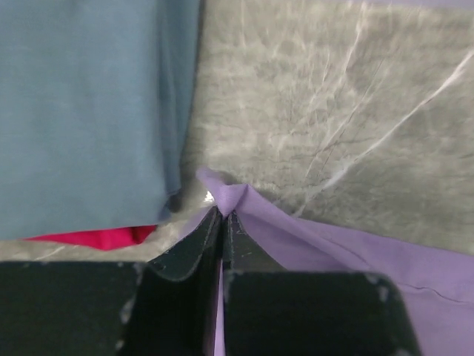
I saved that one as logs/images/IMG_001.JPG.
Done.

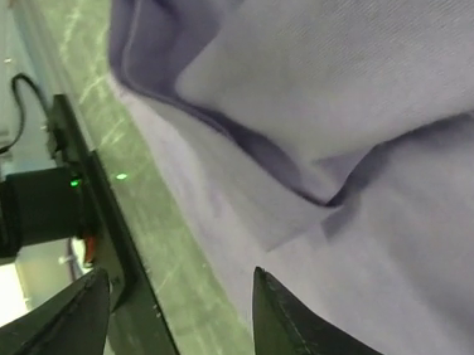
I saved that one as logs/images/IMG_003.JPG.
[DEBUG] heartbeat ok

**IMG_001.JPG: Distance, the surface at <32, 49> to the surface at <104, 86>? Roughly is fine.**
4 centimetres

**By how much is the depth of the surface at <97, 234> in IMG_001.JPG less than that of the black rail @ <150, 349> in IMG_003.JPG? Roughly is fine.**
17 centimetres

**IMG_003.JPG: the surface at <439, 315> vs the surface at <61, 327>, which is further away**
the surface at <439, 315>

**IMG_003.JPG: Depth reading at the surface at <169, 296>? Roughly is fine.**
33 centimetres

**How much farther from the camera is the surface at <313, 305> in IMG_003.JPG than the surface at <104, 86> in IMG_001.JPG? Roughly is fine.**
5 centimetres

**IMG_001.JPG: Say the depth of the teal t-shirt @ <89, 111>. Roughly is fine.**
15 centimetres

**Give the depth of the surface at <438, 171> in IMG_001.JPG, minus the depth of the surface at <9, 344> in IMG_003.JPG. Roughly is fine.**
9 centimetres

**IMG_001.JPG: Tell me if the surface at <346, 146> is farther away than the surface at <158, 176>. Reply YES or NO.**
YES

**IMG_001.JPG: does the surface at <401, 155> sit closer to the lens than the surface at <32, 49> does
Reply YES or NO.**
NO

